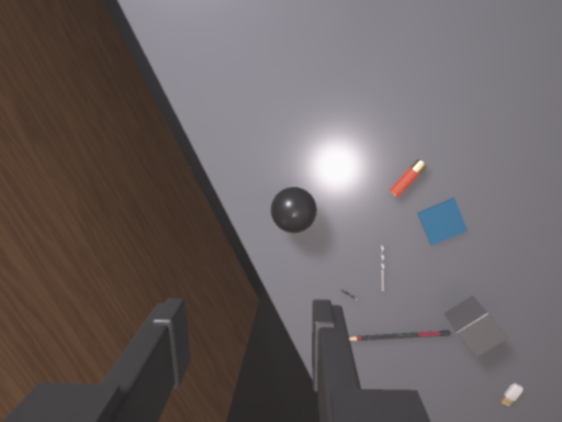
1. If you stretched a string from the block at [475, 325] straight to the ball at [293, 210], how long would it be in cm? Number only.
26.9
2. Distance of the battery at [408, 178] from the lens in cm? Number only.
43.2
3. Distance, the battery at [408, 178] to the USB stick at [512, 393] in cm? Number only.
35.2
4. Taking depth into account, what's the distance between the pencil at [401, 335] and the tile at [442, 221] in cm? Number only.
17.0
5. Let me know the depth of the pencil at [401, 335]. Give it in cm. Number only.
49.9
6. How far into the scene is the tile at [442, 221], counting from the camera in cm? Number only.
45.4
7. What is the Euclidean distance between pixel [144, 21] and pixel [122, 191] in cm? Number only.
56.1
